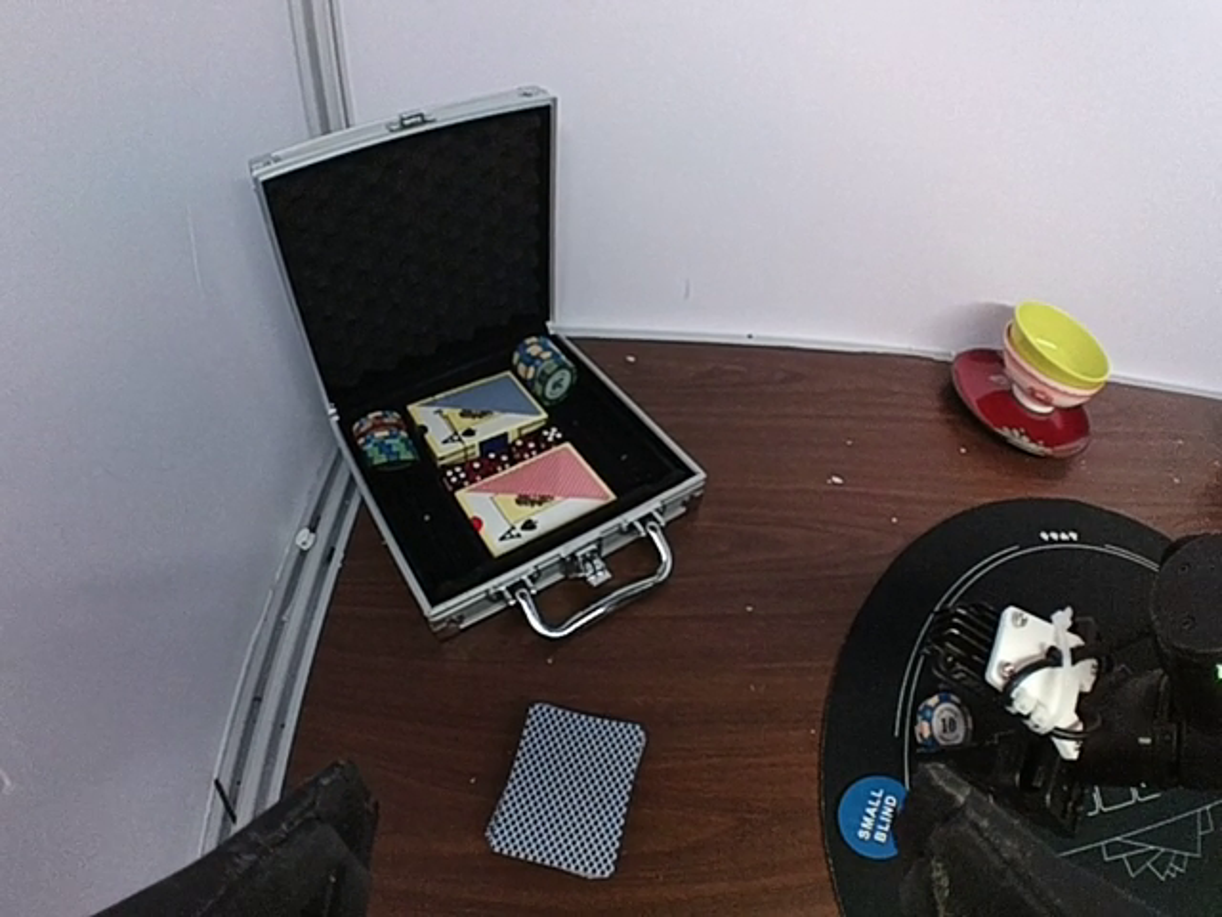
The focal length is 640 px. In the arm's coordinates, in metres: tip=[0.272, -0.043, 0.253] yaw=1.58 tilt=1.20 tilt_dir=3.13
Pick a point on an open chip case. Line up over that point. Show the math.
Open chip case: at (575, 545)
Where the gripper would land: below the picture
Offset right in the picture ≈ -0.026 m
Offset up in the picture ≈ 0.217 m
Picture right, in the arm's axes = (cos(yaw), sin(yaw)) = (cos(1.58), sin(1.58)) = (-0.009, 1.000)
Picture up, in the arm's axes = (-sin(yaw), cos(yaw)) = (-1.000, -0.009)
Move = offset right × picture right + offset up × picture up = -0.026 × (-0.009, 1.000) + 0.217 × (-1.000, -0.009) = (-0.217, -0.028) m
Goal = tip + move = (0.272, -0.043) + (-0.217, -0.028) = (0.055, -0.071) m
Length of the move = √((-0.217)² + (-0.028)²) = 0.219 m
Lined up to begin with (within 0.02 m)? 0.219 ≥ 0.02, so no
